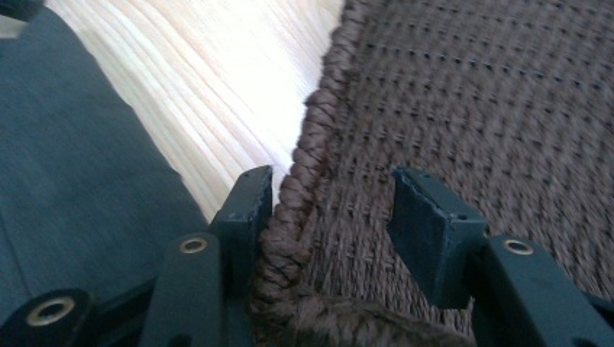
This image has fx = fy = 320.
Which is farther from the spot the photo was taken from, the surface at (97, 204) or the surface at (203, 123)?
=> It's the surface at (203, 123).
What depth does the camera see the dark cloth at (71, 158) at?
=> The camera is 15.8 cm from the dark cloth at (71, 158).
Please tell me the depth of the surface at (161, 298) as seen from the camera.
=> Somewhere near 5.3 cm.
Estimate the distance that separates the surface at (161, 298) and the dark cloth at (71, 158).
=> Estimated: 14.4 cm.
